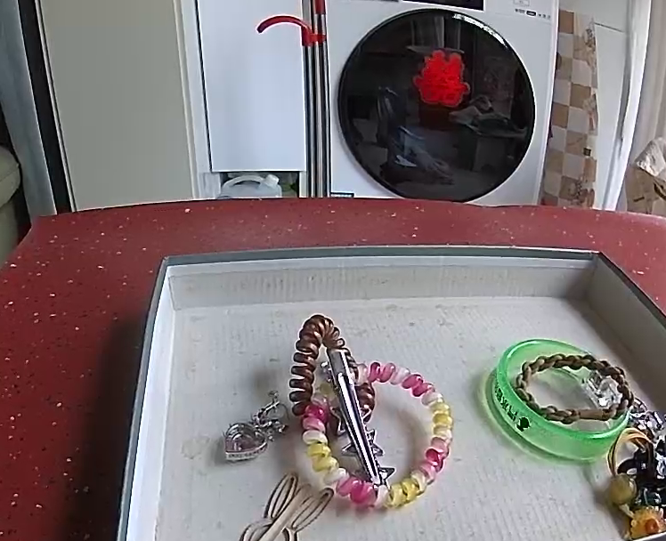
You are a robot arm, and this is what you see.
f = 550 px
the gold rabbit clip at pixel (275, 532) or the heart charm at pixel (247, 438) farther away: the heart charm
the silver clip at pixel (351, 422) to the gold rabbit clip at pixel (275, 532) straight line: 5 cm
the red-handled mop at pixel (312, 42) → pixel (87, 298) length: 83 cm
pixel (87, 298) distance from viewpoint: 33 cm
